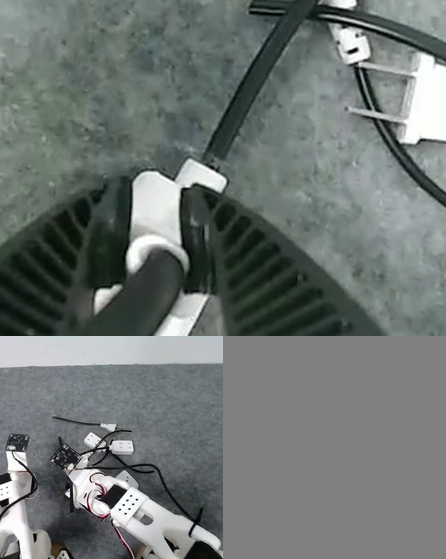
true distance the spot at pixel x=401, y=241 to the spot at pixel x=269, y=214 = 1.4 inches
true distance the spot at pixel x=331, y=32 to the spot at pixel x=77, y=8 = 2.9 inches
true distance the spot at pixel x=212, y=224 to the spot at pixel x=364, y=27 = 3.7 inches
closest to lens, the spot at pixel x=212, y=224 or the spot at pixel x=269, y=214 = the spot at pixel x=212, y=224
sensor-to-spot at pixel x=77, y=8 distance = 7.7 inches
